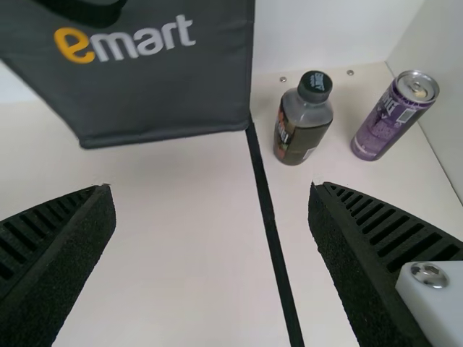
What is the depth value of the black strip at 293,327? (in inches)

14.6 inches.

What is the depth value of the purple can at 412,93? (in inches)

14.0 inches.

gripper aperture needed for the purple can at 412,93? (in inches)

2.2 inches.

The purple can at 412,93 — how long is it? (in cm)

15.4 centimeters.

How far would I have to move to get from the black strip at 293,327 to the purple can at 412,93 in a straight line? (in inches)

13.3 inches.

